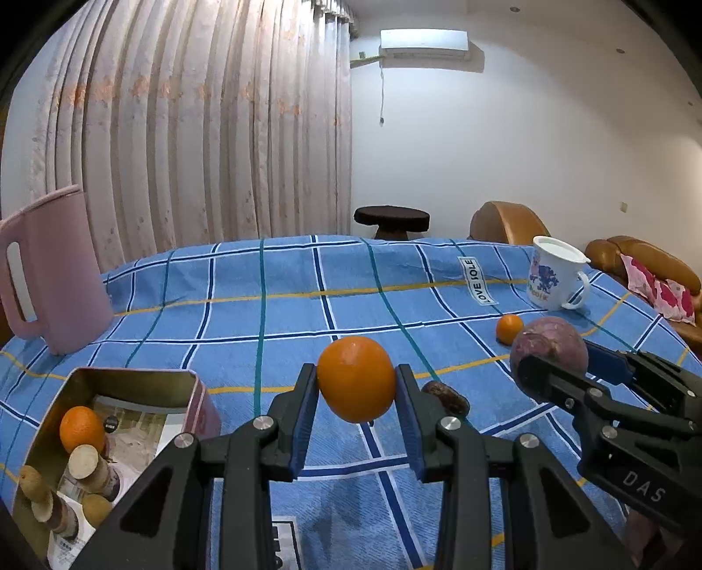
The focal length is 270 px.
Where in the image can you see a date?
(445,398)

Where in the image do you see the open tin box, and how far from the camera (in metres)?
[132, 377], 0.154 metres

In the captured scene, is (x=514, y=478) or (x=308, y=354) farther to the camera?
(x=308, y=354)

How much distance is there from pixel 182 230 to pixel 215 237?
0.191m

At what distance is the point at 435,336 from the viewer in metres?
0.285

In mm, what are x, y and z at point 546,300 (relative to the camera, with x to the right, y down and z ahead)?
(303, -3, 344)

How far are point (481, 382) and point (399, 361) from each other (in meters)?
0.081

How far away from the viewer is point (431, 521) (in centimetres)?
11.4

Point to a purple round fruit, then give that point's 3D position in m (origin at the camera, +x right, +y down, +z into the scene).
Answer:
(551, 347), at (0.101, 0.023, 0.110)

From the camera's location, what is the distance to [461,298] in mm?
364

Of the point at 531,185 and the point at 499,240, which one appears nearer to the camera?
the point at 499,240

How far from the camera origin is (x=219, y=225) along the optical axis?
3.904ft

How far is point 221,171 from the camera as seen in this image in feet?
3.615

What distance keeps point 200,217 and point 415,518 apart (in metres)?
1.301

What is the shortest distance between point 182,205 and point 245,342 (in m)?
1.073

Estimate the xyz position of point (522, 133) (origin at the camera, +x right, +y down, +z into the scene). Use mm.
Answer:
(1531, -1529, 1727)

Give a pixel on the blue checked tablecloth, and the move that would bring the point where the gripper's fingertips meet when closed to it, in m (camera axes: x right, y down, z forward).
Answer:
(281, 316), offset (-0.085, -0.018, 0.182)

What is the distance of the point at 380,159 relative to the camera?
2318mm

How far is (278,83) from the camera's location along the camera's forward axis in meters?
1.188

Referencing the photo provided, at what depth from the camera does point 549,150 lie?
1694 mm

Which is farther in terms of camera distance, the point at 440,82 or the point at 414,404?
the point at 440,82
